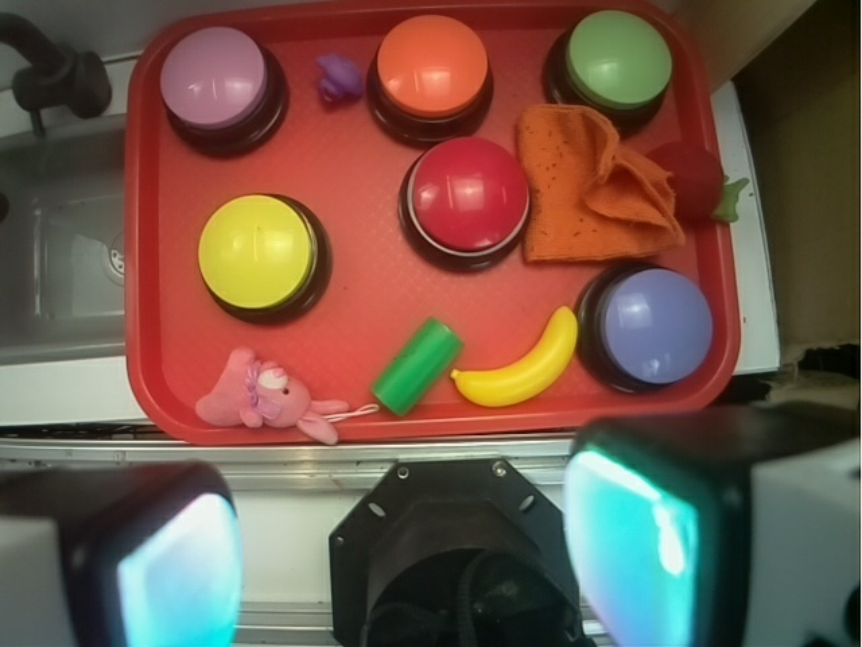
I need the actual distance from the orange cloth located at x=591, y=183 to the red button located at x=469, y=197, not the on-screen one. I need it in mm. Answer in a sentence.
Between the orange cloth located at x=591, y=183 and the red button located at x=469, y=197, the distance is 80 millimeters.

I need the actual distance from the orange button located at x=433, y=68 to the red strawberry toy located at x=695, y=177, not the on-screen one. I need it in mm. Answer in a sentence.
Between the orange button located at x=433, y=68 and the red strawberry toy located at x=695, y=177, the distance is 180 millimeters.

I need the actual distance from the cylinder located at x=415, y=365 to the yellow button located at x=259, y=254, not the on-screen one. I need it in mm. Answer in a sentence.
Between the cylinder located at x=415, y=365 and the yellow button located at x=259, y=254, the distance is 115 millimeters.

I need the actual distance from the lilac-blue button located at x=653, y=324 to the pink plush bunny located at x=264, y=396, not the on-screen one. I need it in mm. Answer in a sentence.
Between the lilac-blue button located at x=653, y=324 and the pink plush bunny located at x=264, y=396, the distance is 242 millimeters.

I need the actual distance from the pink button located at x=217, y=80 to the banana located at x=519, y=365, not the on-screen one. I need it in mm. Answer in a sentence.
Between the pink button located at x=217, y=80 and the banana located at x=519, y=365, the distance is 263 millimeters.

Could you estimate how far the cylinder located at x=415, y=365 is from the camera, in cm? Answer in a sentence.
Seen from the camera, the cylinder located at x=415, y=365 lies at a depth of 27.1 centimeters.

